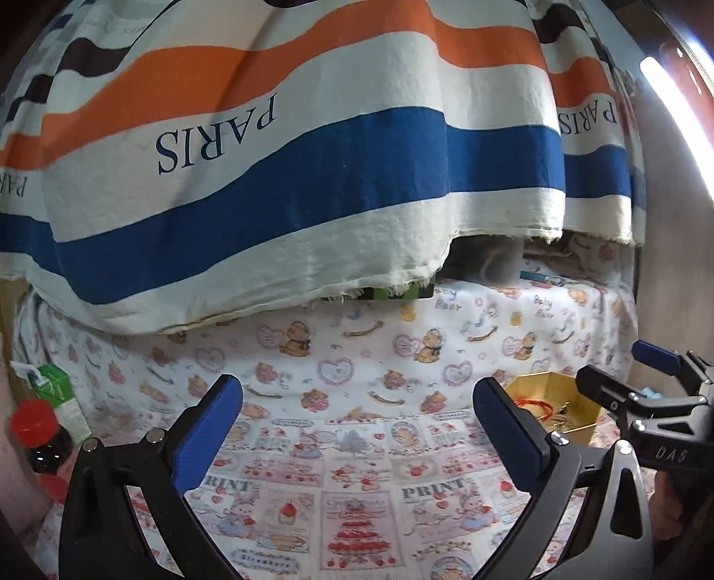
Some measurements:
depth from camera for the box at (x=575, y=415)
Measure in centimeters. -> 22.1cm
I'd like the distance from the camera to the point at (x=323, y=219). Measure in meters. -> 0.156m
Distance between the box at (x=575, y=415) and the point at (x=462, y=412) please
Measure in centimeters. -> 14.7cm
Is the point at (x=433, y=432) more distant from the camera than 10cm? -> yes
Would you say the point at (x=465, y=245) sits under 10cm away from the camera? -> no
